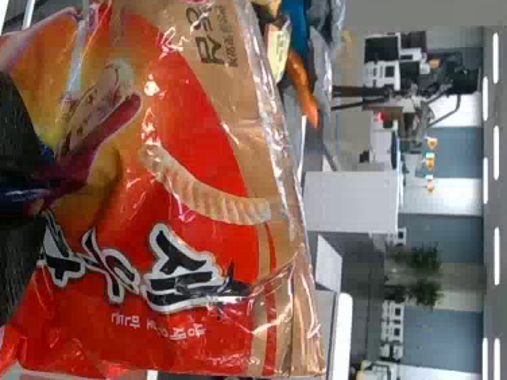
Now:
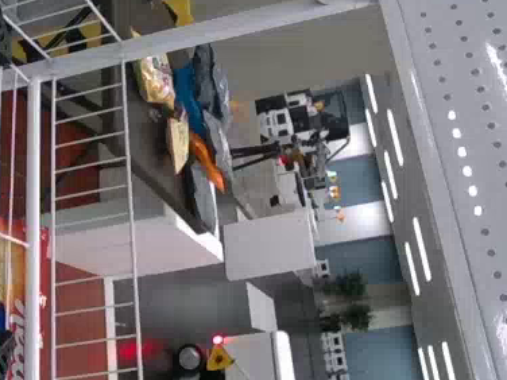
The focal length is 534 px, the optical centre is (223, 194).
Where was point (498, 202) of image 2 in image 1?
out of view
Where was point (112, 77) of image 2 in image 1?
out of view
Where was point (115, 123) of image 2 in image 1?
hidden
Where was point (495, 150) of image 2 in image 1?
out of view
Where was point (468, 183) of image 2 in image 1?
out of view
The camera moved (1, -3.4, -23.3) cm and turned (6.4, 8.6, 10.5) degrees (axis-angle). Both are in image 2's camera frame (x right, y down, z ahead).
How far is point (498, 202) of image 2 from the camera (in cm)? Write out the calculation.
In image 1: out of view, so can't triangulate
Depth by eye ≈ 38.6 cm
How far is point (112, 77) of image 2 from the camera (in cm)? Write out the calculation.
In image 1: out of view, so can't triangulate
Depth by eye ≈ 119.7 cm
